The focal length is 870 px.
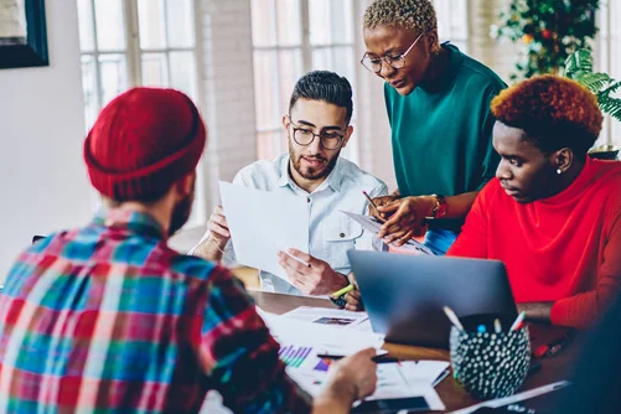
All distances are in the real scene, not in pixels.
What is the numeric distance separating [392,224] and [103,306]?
127cm

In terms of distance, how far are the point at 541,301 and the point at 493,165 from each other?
795 mm

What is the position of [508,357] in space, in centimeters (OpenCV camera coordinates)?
(34, 26, 150)

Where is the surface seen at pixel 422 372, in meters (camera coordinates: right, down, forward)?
(0.21, 0.31, 1.65)

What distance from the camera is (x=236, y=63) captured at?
552 cm

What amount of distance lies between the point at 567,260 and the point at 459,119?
71cm

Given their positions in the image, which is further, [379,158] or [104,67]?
[379,158]

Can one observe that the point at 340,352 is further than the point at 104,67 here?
No

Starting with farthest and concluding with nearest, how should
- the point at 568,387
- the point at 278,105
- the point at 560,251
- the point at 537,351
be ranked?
the point at 278,105, the point at 560,251, the point at 537,351, the point at 568,387

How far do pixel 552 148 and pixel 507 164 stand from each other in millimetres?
114

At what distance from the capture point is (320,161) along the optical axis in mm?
2576

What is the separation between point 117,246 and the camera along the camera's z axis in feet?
3.90

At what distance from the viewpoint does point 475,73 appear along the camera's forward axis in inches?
105

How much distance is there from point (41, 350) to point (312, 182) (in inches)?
60.8

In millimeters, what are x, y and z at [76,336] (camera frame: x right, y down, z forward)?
(-305, 169, 1144)

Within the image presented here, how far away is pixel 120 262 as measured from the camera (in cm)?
116

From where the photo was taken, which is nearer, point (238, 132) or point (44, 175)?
point (44, 175)

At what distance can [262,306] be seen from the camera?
2.17 metres

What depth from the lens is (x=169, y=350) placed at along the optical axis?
1135 mm

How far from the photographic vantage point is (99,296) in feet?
3.76

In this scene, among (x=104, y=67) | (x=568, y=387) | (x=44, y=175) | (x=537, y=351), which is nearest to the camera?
(x=568, y=387)

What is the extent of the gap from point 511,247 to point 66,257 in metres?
1.31

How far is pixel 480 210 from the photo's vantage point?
2.27m
